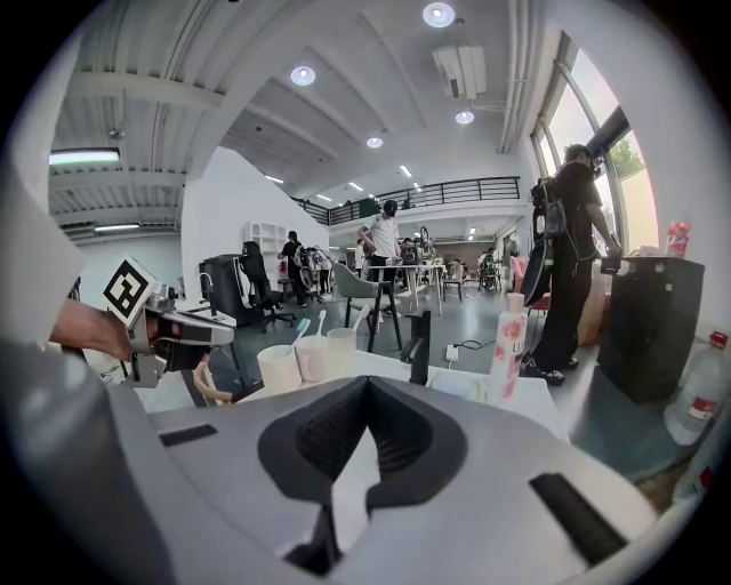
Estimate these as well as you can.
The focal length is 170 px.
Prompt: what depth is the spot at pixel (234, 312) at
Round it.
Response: 217 cm

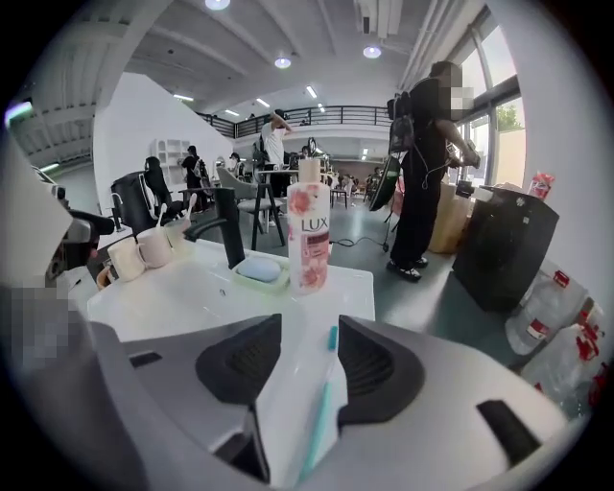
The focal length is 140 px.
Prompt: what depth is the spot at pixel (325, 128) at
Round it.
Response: 473 cm

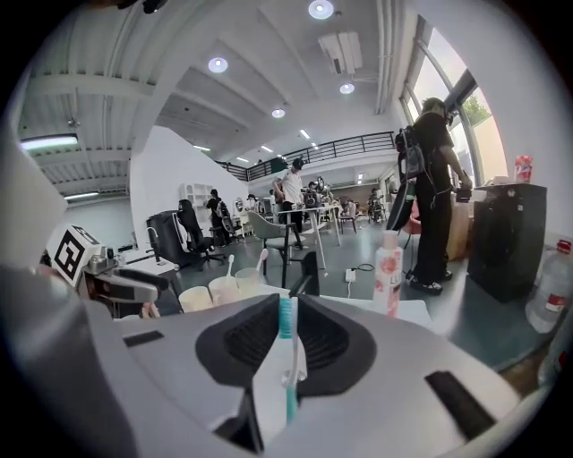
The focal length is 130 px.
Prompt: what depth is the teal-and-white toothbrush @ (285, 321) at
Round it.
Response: 10 cm

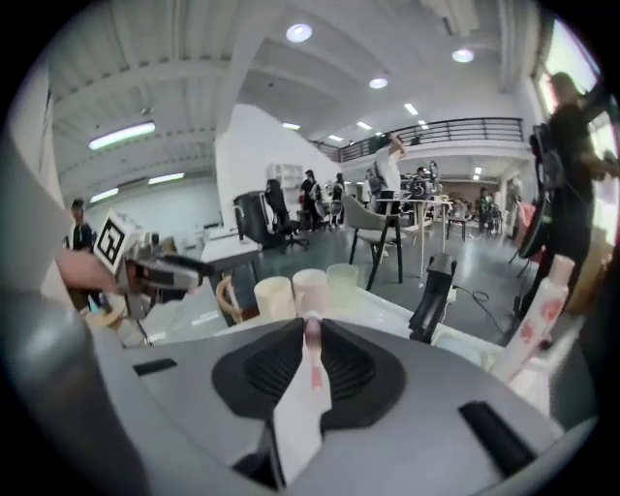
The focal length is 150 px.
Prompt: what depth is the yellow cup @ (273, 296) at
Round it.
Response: 29 cm

